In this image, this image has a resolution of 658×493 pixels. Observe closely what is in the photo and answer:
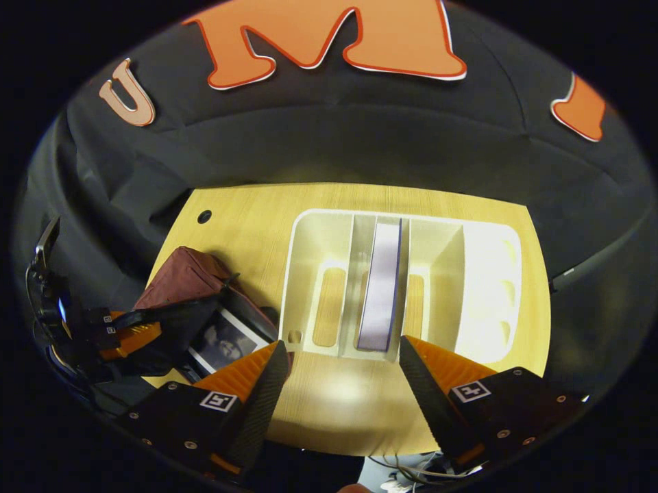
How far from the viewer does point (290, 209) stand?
22.01 inches

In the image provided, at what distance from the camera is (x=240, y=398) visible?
71 mm

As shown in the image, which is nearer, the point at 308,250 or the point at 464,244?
the point at 464,244

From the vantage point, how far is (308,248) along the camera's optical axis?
366mm

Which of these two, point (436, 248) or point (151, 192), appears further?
point (151, 192)

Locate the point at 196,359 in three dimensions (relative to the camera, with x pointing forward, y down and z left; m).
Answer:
(0.363, 0.276, 0.292)

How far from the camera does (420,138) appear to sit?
0.317 m

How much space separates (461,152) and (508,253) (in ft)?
0.727

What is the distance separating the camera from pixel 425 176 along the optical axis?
1.481 ft

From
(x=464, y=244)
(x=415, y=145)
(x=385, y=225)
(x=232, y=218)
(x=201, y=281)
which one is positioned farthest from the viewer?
(x=232, y=218)

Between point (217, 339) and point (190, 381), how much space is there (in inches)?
6.06

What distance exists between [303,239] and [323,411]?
1.191 feet

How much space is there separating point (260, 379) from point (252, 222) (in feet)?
1.697

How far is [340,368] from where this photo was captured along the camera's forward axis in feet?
1.144

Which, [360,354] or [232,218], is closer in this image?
[360,354]

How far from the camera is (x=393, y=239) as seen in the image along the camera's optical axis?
0.746 ft

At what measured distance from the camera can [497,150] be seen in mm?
278

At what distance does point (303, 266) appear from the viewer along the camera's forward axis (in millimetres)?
359

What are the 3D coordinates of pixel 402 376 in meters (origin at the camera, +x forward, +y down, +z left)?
(0.321, 0.266, -0.132)

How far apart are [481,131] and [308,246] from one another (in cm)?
36.7

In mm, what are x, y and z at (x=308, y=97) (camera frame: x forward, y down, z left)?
(260, -251, 32)

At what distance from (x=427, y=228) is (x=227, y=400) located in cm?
32.1

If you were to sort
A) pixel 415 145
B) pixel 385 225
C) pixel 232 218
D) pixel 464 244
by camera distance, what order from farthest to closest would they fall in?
1. pixel 232 218
2. pixel 415 145
3. pixel 464 244
4. pixel 385 225
